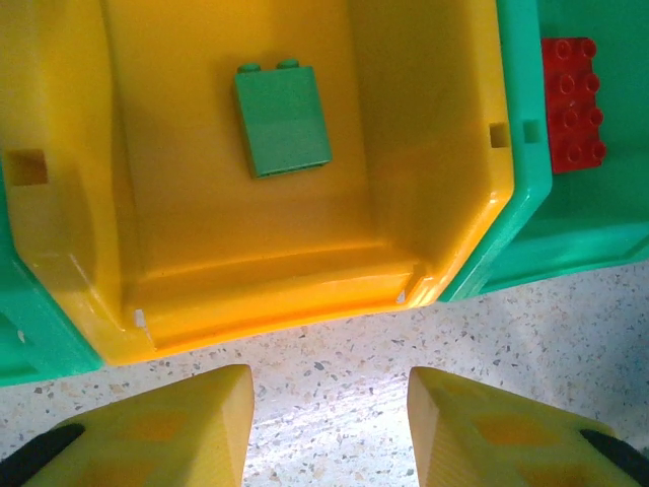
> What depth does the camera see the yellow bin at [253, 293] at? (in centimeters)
12.5 centimeters, roughly.
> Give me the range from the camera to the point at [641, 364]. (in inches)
I'd say 9.4 inches.
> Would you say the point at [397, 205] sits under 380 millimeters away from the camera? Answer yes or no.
Yes.
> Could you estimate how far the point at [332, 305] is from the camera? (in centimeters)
I'd estimate 14.3 centimeters.
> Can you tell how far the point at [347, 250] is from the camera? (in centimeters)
About 16.8 centimeters from the camera.
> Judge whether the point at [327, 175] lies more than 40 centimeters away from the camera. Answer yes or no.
No.
